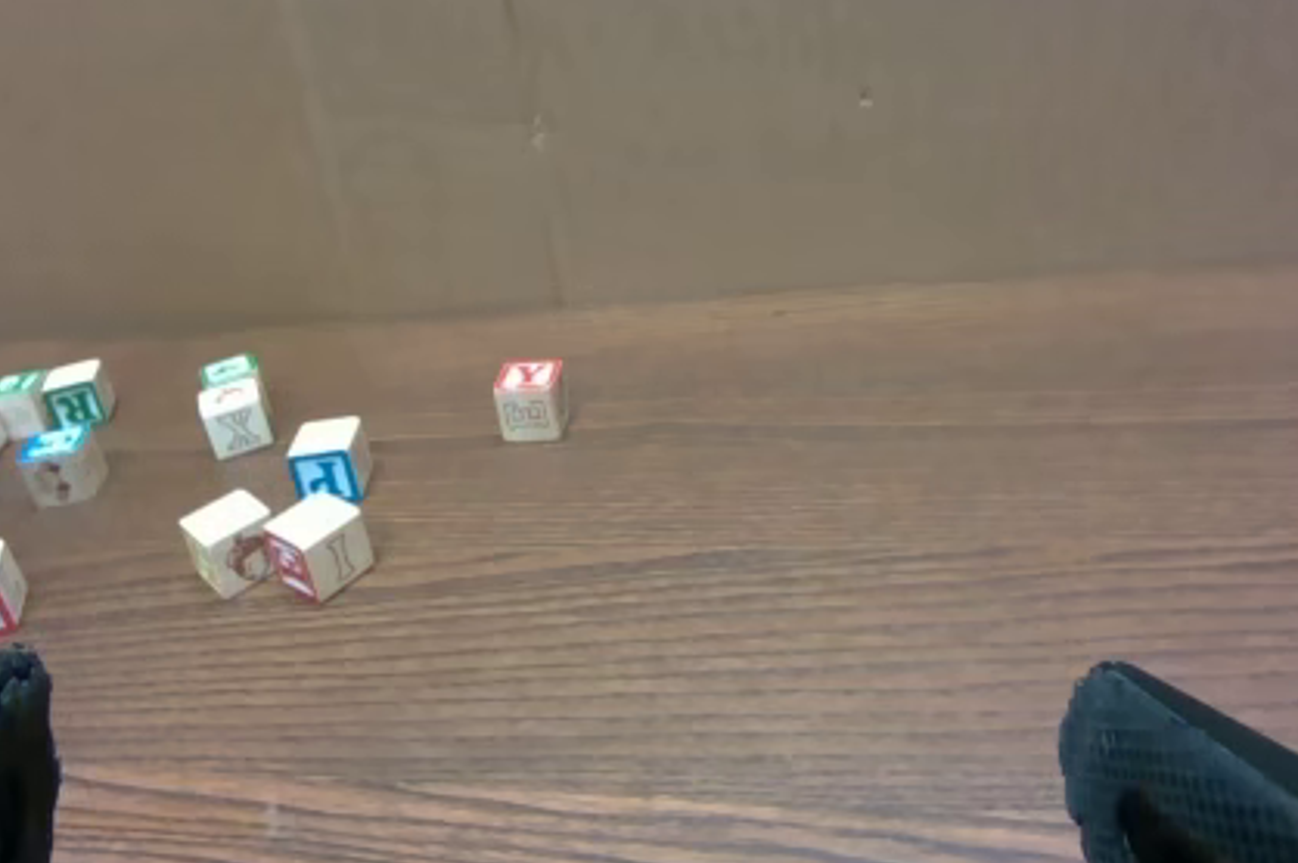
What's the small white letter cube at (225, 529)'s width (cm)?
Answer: About 3.2 centimetres
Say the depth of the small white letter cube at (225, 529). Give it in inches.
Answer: About 16.7 inches
